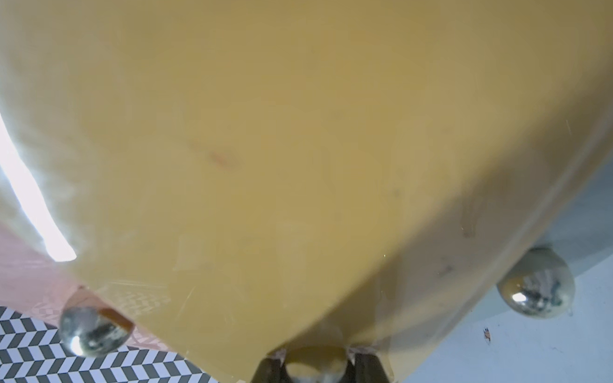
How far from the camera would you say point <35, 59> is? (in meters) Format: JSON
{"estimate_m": 0.042}

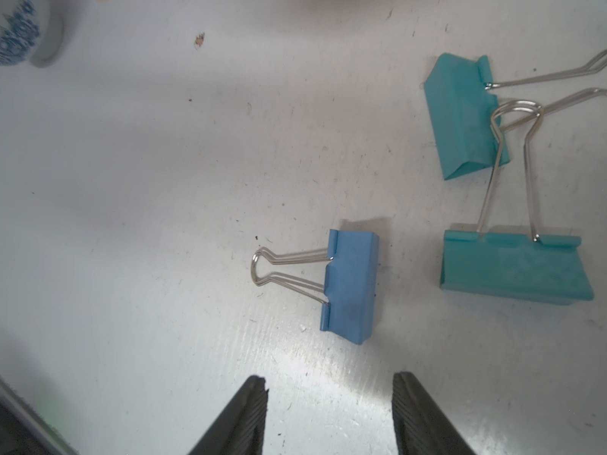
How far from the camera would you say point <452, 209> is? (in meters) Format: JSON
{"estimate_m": 0.121}

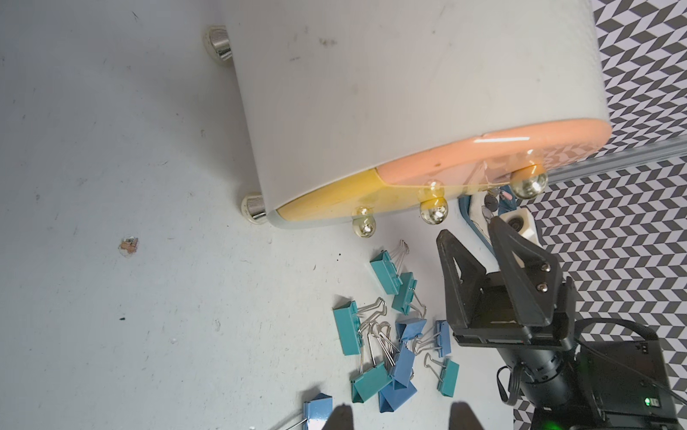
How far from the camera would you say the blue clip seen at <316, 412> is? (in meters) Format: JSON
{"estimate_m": 0.272}

